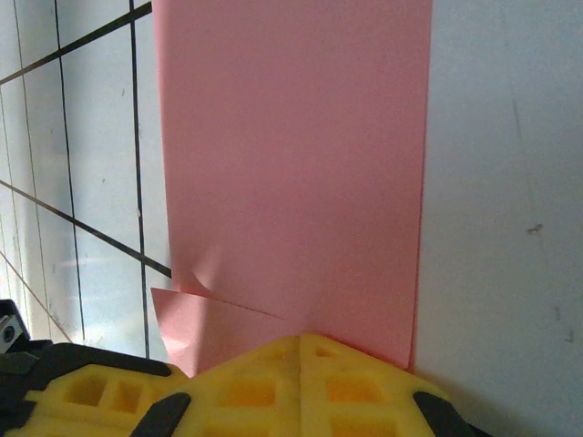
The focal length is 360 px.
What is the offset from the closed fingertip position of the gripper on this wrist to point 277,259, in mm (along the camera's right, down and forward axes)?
(-6, -24, 6)

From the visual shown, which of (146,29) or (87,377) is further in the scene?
(146,29)

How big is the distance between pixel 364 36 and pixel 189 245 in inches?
3.56

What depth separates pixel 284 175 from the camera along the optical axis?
94mm

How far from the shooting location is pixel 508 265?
6.0 cm

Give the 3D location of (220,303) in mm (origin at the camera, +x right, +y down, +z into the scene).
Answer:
(-23, 27, 119)

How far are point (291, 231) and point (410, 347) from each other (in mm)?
40

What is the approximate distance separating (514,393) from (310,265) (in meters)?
0.049

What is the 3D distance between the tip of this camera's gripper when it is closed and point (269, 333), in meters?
0.014

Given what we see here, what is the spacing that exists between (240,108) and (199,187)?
0.106ft

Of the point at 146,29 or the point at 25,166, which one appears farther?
the point at 25,166

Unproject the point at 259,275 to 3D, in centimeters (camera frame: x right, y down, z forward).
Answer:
(-0.9, 1.5, 10.5)

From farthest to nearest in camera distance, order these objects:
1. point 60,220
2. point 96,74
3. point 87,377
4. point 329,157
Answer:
point 60,220 > point 96,74 > point 87,377 > point 329,157

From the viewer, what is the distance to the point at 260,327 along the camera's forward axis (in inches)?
4.19

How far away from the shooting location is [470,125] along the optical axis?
0.202 ft

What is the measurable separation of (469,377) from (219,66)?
0.101 m

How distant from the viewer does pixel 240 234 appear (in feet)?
0.359

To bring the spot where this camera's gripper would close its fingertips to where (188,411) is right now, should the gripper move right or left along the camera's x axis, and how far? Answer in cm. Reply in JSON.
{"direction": "left", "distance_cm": 1.9}

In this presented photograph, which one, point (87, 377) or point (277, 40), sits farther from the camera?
point (87, 377)

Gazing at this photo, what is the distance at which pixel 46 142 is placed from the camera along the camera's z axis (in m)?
0.251

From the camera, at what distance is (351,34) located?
75mm

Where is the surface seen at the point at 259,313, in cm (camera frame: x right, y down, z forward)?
(-0.9, 2.7, 10.6)

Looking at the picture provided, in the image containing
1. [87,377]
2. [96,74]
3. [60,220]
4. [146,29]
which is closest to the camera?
[87,377]

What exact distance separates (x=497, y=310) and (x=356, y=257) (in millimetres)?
30

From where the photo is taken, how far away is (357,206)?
0.079 meters

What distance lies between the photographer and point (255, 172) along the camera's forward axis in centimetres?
10.1

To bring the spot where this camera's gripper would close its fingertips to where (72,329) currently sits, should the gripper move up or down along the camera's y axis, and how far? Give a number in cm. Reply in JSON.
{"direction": "down", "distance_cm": 4.5}
